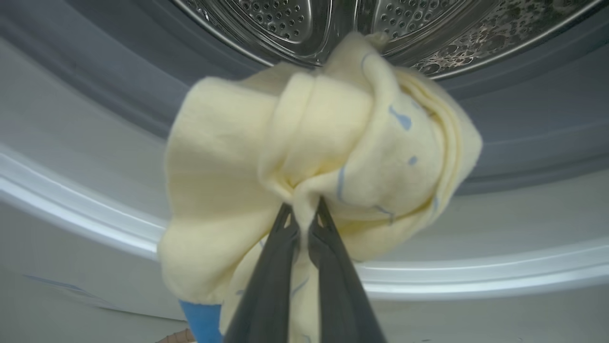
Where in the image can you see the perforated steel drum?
(285, 19)

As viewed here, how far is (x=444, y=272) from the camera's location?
5.78 inches

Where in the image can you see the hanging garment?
(333,133)
